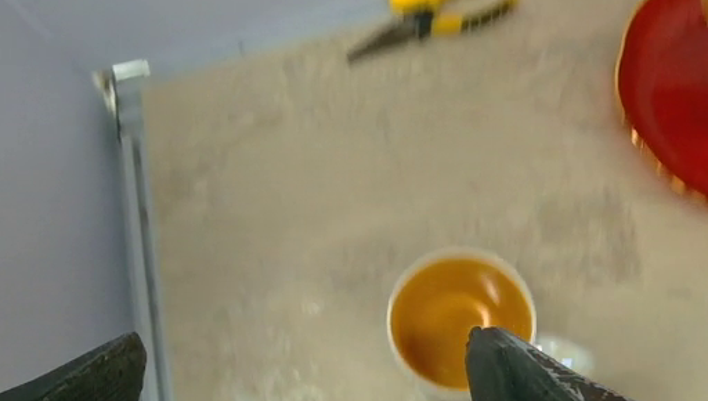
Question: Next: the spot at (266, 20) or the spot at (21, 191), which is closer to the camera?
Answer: The spot at (21, 191).

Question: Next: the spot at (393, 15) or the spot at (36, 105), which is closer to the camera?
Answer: The spot at (36, 105).

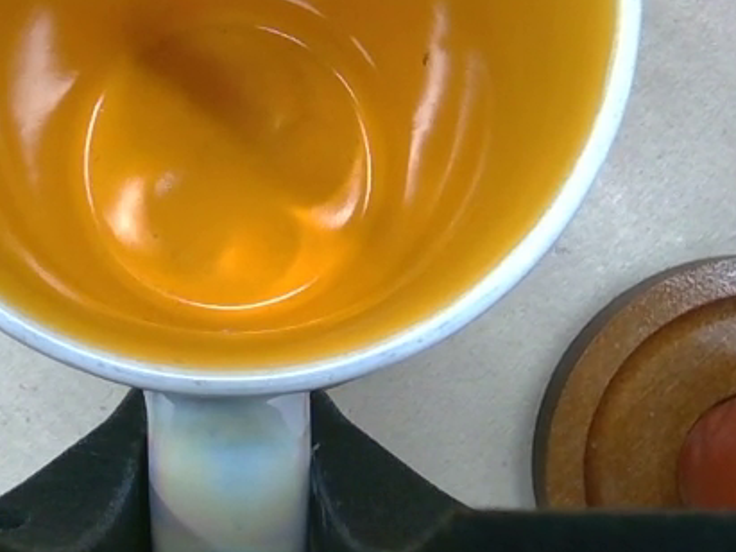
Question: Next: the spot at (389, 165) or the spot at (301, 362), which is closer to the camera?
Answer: The spot at (301, 362).

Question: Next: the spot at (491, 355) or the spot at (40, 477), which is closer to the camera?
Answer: The spot at (40, 477).

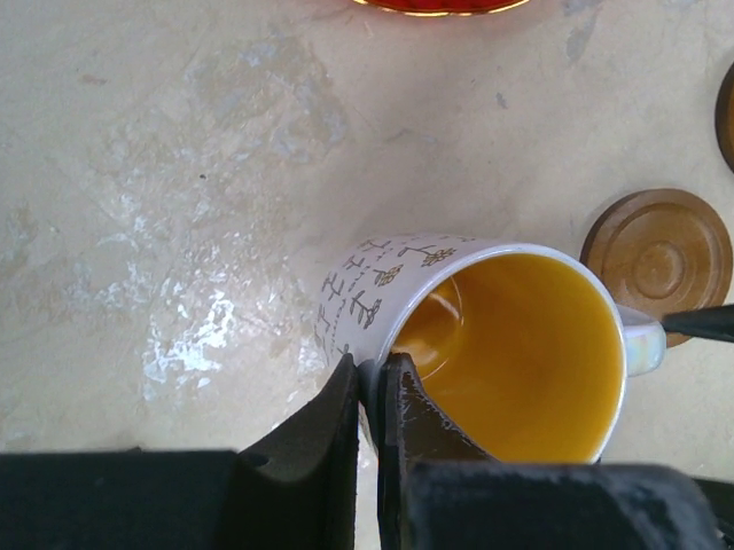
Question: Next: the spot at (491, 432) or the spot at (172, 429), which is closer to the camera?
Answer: The spot at (491, 432).

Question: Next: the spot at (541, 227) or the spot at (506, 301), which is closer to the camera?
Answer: The spot at (506, 301).

